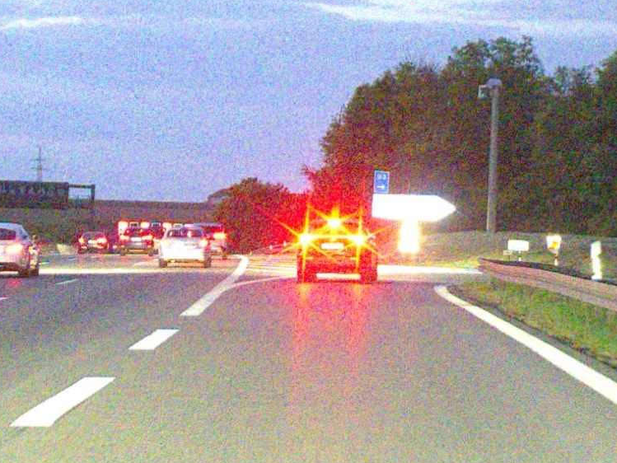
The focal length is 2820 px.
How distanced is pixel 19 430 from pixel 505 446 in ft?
11.5

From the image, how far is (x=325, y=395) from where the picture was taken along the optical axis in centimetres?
2385

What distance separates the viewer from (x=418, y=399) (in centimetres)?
2320

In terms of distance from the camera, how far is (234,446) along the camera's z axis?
1832 centimetres

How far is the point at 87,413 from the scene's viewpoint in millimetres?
21725

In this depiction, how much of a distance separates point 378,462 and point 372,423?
3.20 metres

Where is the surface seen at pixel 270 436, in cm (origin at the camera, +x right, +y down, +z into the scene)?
(-26, 139, 1925)

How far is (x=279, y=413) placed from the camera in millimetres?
21697

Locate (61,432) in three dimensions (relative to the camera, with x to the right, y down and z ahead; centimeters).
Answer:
(-173, 140, 1984)

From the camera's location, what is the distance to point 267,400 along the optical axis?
23017mm

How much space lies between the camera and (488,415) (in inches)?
852

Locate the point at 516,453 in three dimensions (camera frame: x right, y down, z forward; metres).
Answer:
(1.34, 1.42, 18.10)

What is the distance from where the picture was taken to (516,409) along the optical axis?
72.6ft

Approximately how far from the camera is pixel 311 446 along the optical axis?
60.5ft

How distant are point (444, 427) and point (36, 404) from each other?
4.08 meters
